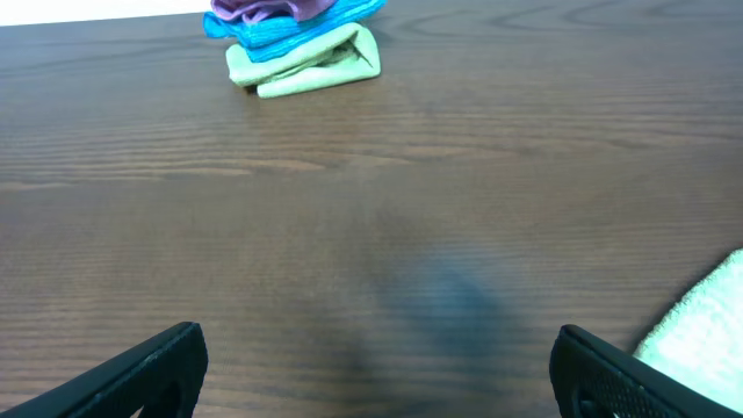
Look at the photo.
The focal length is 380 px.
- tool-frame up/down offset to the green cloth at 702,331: down by 3.1 inches
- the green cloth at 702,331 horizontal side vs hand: right
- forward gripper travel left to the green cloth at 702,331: 3.4 inches
